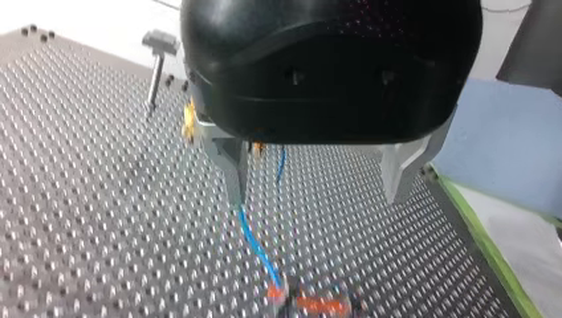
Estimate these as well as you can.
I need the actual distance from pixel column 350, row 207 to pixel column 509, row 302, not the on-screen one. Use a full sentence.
The vector from pixel column 350, row 207 to pixel column 509, row 302 has a length of 24.3 centimetres.
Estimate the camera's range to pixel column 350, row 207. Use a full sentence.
Relative to the camera, pixel column 350, row 207 sits at a depth of 58.9 centimetres.
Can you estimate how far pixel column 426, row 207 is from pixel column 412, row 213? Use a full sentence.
Taking depth into account, pixel column 412, row 213 and pixel column 426, row 207 are 5.5 centimetres apart.
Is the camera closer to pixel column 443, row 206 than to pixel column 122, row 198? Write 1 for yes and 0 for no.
0
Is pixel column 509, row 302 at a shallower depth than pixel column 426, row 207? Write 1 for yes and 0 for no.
1
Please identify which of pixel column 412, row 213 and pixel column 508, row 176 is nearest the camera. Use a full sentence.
Of pixel column 412, row 213 and pixel column 508, row 176, the camera is closer to pixel column 412, row 213.
